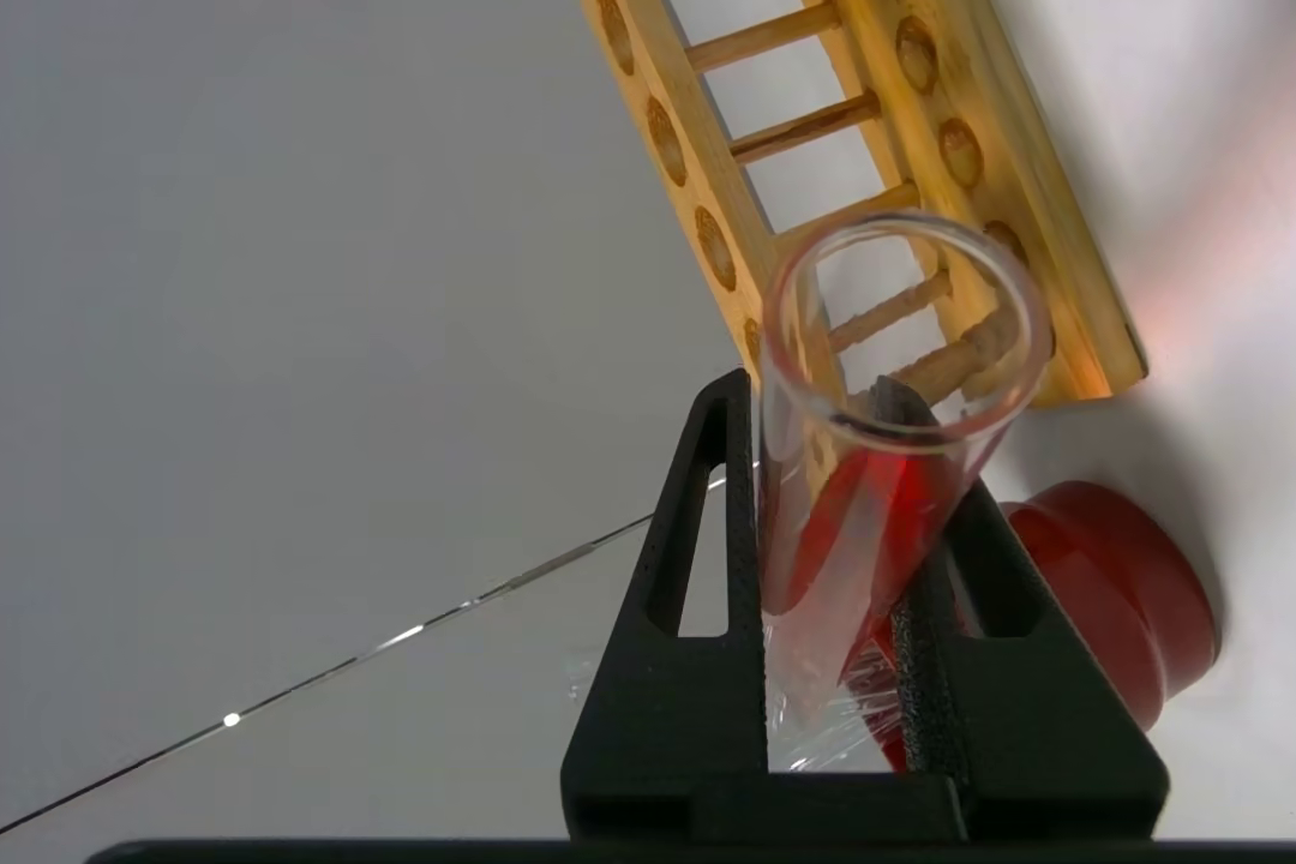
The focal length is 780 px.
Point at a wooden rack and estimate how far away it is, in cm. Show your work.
Location: (941, 109)
Edge pixels: (700, 261), (1039, 114)
Size in the image = √((1039 - 700)² + (261 - 114)²) = 369 px
Real size ≈ 9.3 cm
Distance = focal length × real size / size in the image = 780 × 9.3 / 369 = 19.7 cm
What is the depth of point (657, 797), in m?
0.067
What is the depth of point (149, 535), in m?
0.348
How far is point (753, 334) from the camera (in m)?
0.198
